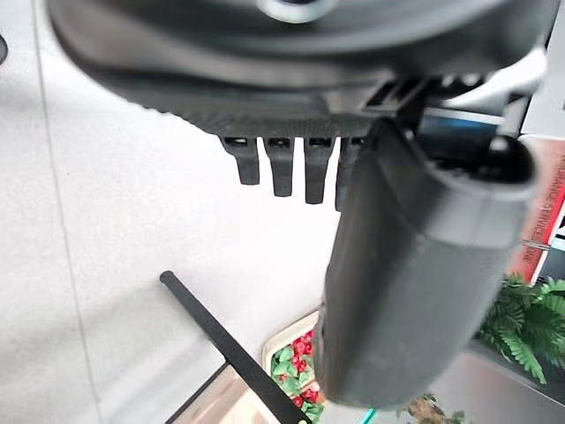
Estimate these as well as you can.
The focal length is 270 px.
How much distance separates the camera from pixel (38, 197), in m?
0.448 m
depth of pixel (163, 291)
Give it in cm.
66.5 cm
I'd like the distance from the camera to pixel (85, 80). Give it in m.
0.444 m
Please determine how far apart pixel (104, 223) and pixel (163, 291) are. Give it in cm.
22.2 cm
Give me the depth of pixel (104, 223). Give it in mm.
530 mm
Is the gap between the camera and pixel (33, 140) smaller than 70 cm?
yes
